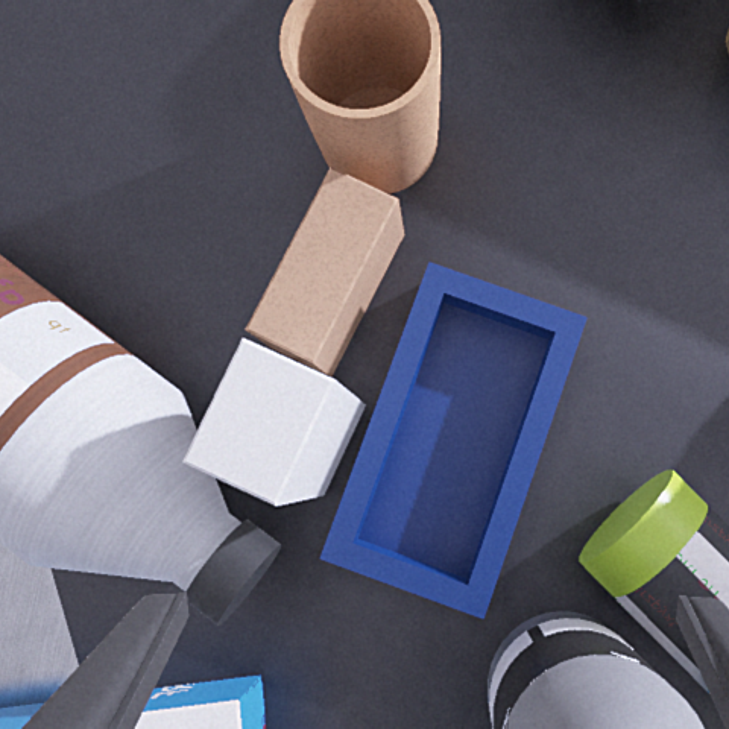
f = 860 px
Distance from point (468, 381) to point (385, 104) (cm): 10.8
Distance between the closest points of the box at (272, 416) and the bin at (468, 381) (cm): 0.6
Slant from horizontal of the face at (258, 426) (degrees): 0
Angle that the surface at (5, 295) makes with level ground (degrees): 55
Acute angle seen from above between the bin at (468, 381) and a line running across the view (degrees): 70
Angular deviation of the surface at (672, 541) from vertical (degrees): 84
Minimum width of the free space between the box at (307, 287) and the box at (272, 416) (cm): 0.4
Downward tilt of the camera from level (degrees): 81
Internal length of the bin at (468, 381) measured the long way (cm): 8.6
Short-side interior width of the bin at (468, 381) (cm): 3.9
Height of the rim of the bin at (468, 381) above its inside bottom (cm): 1.8
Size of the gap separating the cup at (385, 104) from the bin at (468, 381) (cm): 3.4
